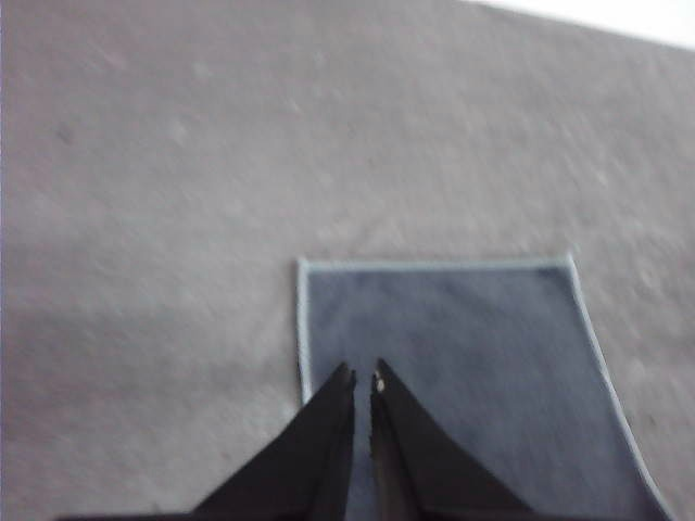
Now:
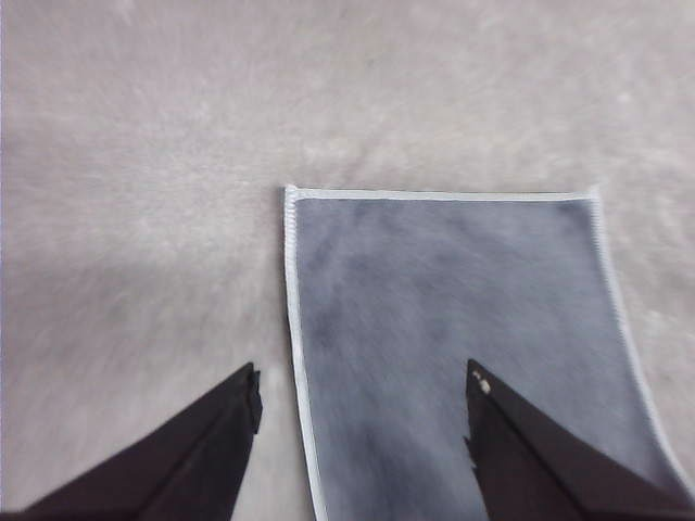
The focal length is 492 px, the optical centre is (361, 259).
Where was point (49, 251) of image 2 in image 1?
[118, 315]
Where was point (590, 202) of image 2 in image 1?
[567, 265]
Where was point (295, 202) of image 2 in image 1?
[307, 273]
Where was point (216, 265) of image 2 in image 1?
[243, 324]
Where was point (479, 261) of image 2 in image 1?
[466, 318]
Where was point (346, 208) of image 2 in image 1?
[350, 277]
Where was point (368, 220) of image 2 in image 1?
[369, 286]
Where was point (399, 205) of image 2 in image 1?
[394, 274]
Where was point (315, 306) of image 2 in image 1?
[323, 357]
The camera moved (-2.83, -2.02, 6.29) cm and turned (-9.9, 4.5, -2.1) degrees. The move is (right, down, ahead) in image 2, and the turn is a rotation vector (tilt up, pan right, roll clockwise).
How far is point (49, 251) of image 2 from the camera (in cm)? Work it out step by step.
In image 1: (118, 315)
Lens distortion: small
Without the rotation = (118, 315) rotated by (9.9, -4.5, 2.1) degrees = (68, 220)
Shift in y = 220 − 251 = -31 px
Pixels from centre = 220 − 259 = -39 px
Depth = (focal length × move down − pixels from centre × move ahead) ÷ shift = (492 × (-2.02) − (-39) × 6.29) ÷ (-31) = (-993.84 − (-245.31)) ÷ (-31) = -748.53 ÷ (-31) = 24.1 cm
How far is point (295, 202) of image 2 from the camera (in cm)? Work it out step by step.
In image 1: (307, 273)
Lens distortion: small
Without the rotation = (307, 273) rotated by (9.9, -4.5, 2.1) degrees = (268, 184)
Shift in x = 268 − 295 = -27 px
Pixels from centre = 268 − 361 = -93 px
Depth = (focal length × move right − pixels from centre × move ahead) ÷ shift = (492 × (-2.83) − (-93) × 6.29) ÷ (-27) = (-1392.36 − (-584.97)) ÷ (-27) = -807.39 ÷ (-27) = 29.9 cm
